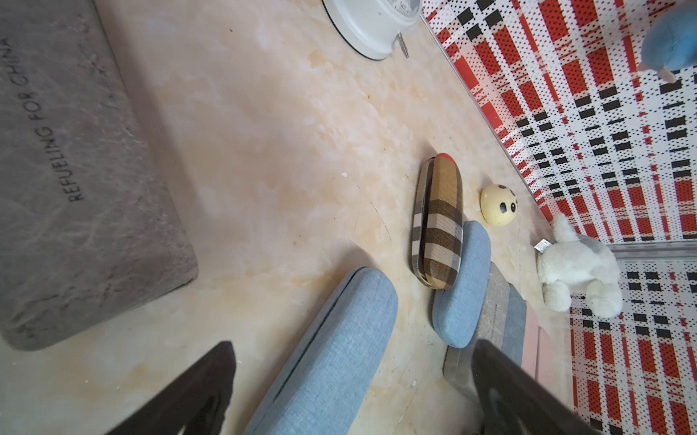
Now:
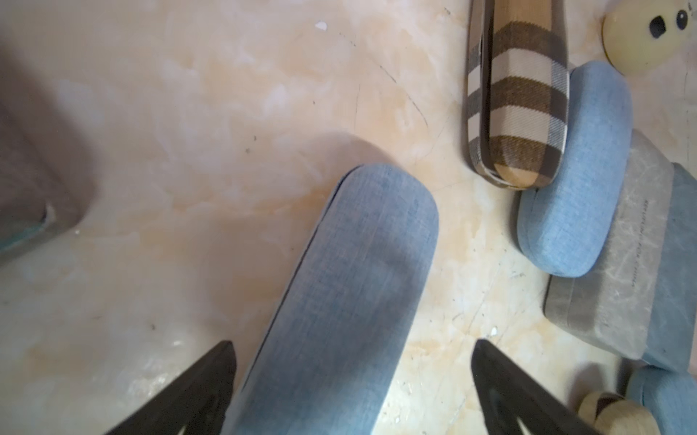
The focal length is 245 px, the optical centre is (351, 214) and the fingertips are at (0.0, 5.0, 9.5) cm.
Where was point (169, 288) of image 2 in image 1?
[231, 329]
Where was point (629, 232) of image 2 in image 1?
[487, 322]
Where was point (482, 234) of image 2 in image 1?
[413, 313]
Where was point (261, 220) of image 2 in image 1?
[293, 289]
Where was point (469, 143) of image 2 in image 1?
[412, 256]
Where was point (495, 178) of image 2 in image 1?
[424, 280]
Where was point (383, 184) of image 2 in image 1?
[378, 282]
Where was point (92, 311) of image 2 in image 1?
[181, 342]
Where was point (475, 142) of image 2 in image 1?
[415, 257]
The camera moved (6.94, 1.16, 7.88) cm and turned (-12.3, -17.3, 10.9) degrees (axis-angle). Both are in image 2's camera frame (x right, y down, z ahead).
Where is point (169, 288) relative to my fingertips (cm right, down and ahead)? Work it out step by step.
Match in image 1: (231, 329)
Lens distortion: small
Corrected for the turn = (231, 329) rotated by (12.3, 17.3, -10.9) degrees = (333, 274)
Parallax in x = 333 - 169 = 164 px
Pixels from centre = 333 - 351 = -18 px
Depth = (focal length * move right - pixels from centre * move ahead) / parallax = (245 * 6.94 - (-18) * 7.88) / 164 = (1700.3 - (-141.84)) / 164 = 1842.14 / 164 = 11.2 cm
Right of the camera ≈ -8.3 cm
Down from the camera ≈ 3.2 cm
From the fingertips = (right, down, depth) - fingertips = (-8.3, 3.2, 11.2) - (0.0, 5.0, 9.5) = (-8.3, -1.8, 1.7) cm
If I closed now, would that point be between the fingertips? no
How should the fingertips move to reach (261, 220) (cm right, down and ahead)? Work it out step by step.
Match in image 1: (293, 289)
Lens distortion: small
Corrected for the turn = (293, 289) rotated by (12.3, 17.3, -10.9) degrees = (378, 235)
Parallax in x = 378 - 261 = 117 px
Pixels from centre = 378 - 351 = 27 px
Depth = (focal length * move right - pixels from centre * move ahead) / parallax = (245 * 6.94 - 27 * 7.88) / 117 = (1700.3 - 212.76) / 117 = 1487.54 / 117 = 12.7 cm
Right of the camera = (x - centre x) * depth / focal length = (261 - 351) * 12.7 / 245 = -4.7 cm
Down from the camera = (y - centre y) * depth / focal length = (220 - 214) * 12.7 / 245 = 0.3 cm
From the fingertips = (right, down, depth) - fingertips = (-4.7, 0.3, 12.7) - (0.0, 5.0, 9.5) = (-4.7, -4.7, 3.2) cm
If I closed now, would that point be between the fingertips? no
